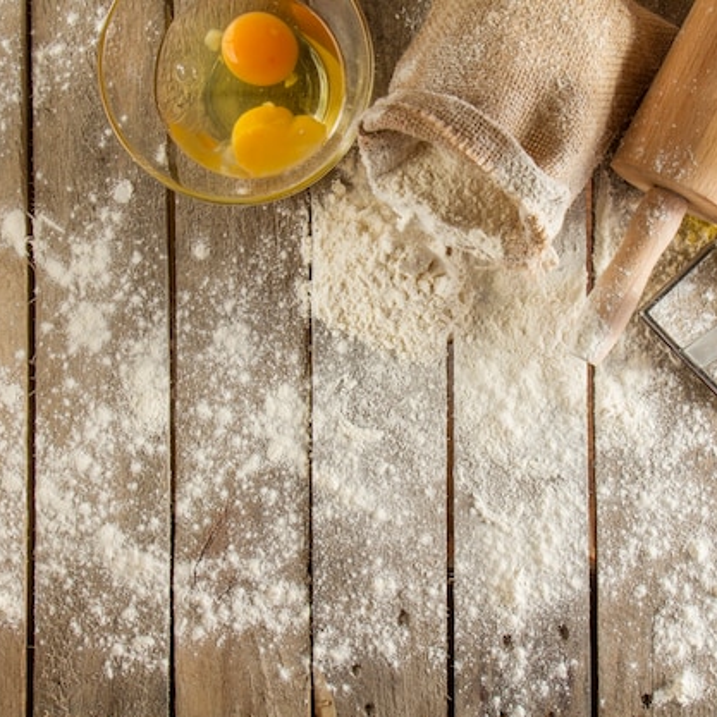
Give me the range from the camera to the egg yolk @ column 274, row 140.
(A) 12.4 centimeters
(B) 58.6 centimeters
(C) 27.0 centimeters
(B) 58.6 centimeters

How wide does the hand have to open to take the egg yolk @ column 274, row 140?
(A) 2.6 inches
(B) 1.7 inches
(B) 1.7 inches

